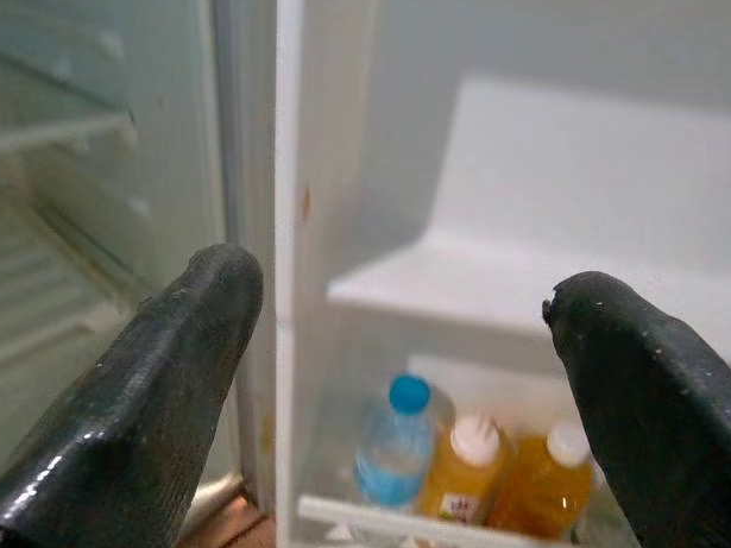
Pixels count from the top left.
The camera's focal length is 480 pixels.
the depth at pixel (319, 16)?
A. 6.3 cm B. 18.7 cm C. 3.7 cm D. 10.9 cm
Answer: B
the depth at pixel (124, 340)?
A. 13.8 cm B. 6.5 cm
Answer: B
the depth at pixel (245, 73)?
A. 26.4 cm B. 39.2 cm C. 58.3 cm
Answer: A
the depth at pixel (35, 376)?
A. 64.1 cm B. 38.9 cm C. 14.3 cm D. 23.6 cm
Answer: B
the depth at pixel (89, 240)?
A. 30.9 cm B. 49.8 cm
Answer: B
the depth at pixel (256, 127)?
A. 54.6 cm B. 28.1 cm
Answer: B
